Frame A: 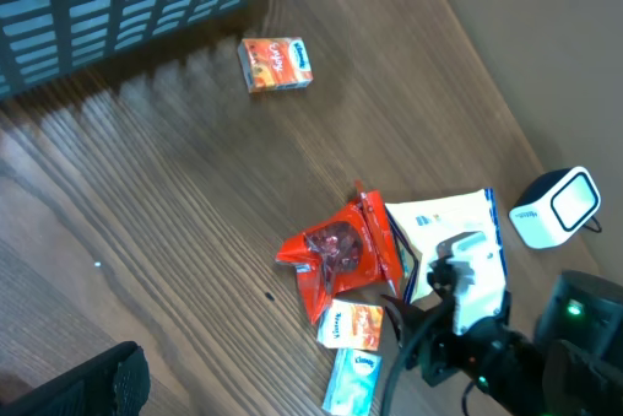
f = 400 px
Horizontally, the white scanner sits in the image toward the right.
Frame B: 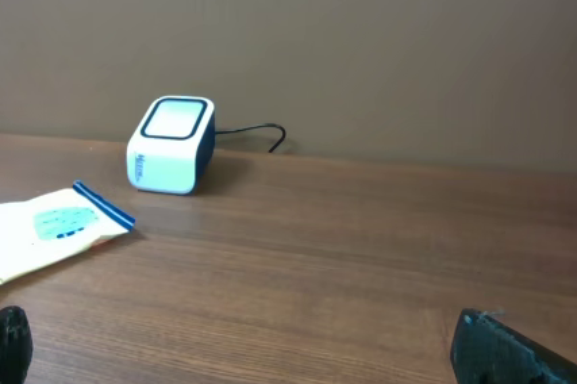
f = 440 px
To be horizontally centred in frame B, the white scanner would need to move right.
